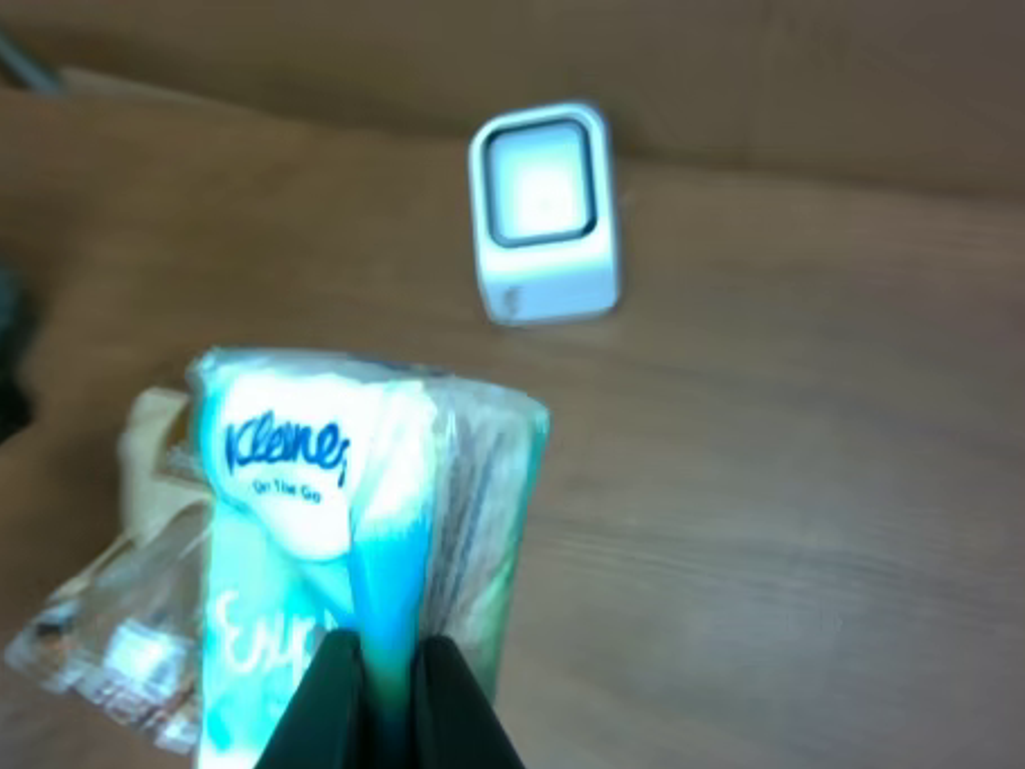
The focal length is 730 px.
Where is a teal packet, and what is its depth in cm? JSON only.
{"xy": [366, 458], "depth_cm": 9.2}
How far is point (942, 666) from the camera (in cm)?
38.1
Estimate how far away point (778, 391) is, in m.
0.460
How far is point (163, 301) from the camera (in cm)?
64.6
